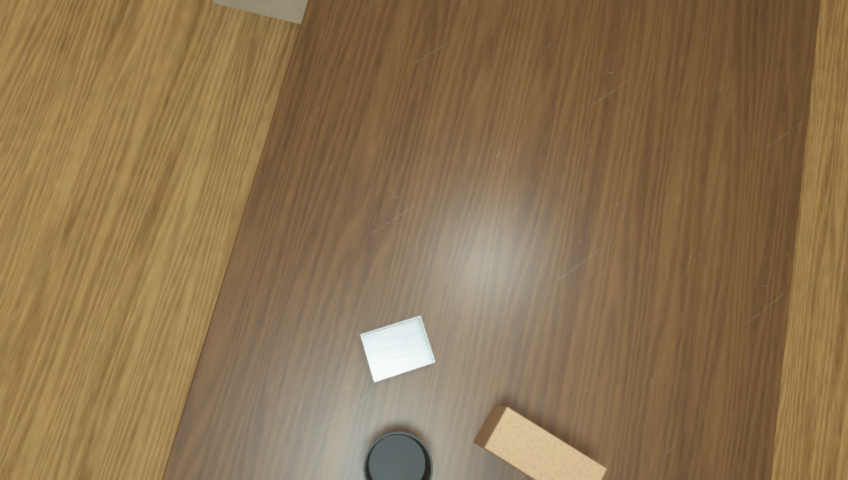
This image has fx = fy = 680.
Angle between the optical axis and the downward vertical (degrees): 13
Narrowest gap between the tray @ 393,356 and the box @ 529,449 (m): 0.10
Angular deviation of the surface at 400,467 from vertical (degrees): 90
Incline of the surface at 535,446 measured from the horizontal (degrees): 0
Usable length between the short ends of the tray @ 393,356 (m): 0.08
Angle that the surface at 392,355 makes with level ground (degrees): 0
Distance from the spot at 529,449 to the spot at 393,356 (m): 0.23
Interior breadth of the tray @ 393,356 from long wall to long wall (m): 0.06
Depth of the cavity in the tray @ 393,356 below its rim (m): 0.01
